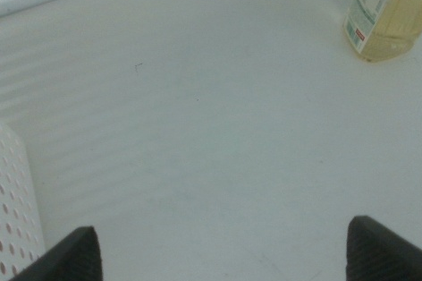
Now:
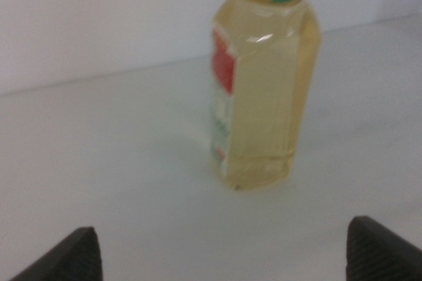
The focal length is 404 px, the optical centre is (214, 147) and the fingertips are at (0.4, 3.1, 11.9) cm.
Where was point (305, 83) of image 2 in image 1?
out of view
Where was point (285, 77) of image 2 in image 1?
out of view
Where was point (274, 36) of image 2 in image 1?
out of view
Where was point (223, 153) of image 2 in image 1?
[364, 34]
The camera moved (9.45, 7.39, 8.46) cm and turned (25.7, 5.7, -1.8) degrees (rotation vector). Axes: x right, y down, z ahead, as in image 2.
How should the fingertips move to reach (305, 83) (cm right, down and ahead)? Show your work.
Same point in image 1: out of view, so can't triangulate
Depth ≈ 28.9 cm
Right of the camera = (x − centre x) × depth / focal length = (305 − 214) × 28.9 / 404 = 6.5 cm
Down from the camera = (y − centre y) × depth / focal length = (83 − 147) × 28.9 / 404 = -4.6 cm
Offset = (right, down, depth) − fingertips = (6.5, -4.6, 28.9) − (0.4, 3.1, 11.9) = (6.1, -7.7, 17.0) cm
Between the fingers? no
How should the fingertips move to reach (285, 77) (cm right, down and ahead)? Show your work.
Same point in image 1: out of view, so can't triangulate
Depth ≈ 26.9 cm
Right of the camera = (x − centre x) × depth / focal length = (285 − 214) × 26.9 / 404 = 4.7 cm
Down from the camera = (y − centre y) × depth / focal length = (77 − 147) × 26.9 / 404 = -4.7 cm
Offset = (right, down, depth) − fingertips = (4.7, -4.7, 26.9) − (0.4, 3.1, 11.9) = (4.3, -7.8, 15.0) cm
Between the fingers? no
